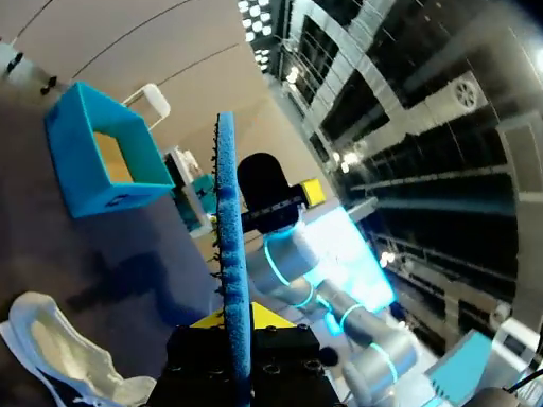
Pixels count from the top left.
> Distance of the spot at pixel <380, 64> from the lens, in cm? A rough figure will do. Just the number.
333
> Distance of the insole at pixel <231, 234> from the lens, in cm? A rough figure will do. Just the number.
7
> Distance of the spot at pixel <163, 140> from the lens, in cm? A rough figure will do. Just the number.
249
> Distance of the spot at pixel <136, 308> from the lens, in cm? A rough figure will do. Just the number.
41
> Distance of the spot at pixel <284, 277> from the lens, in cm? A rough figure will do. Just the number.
46
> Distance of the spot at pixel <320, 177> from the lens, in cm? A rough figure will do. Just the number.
244
